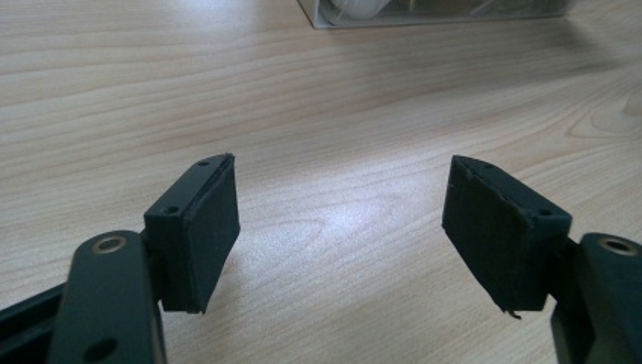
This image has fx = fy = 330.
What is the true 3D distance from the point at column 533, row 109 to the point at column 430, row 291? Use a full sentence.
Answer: A string stretched from the point at column 533, row 109 to the point at column 430, row 291 would measure 15.8 centimetres.
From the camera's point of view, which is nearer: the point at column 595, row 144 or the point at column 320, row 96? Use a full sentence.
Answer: In the comparison between the point at column 595, row 144 and the point at column 320, row 96, the closer to the camera is the point at column 320, row 96.
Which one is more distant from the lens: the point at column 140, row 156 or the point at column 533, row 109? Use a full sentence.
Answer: Out of the point at column 140, row 156 and the point at column 533, row 109, the one further from the camera is the point at column 533, row 109.
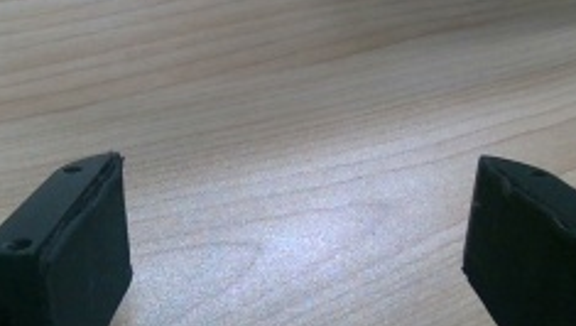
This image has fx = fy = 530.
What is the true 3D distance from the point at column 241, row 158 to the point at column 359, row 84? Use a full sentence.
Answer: A string stretched from the point at column 241, row 158 to the point at column 359, row 84 would measure 5.1 centimetres.
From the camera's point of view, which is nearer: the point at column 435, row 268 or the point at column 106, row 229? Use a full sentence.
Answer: In the comparison between the point at column 435, row 268 and the point at column 106, row 229, the closer to the camera is the point at column 106, row 229.
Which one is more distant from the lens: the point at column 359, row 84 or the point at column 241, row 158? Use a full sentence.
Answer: Out of the point at column 359, row 84 and the point at column 241, row 158, the one further from the camera is the point at column 359, row 84.
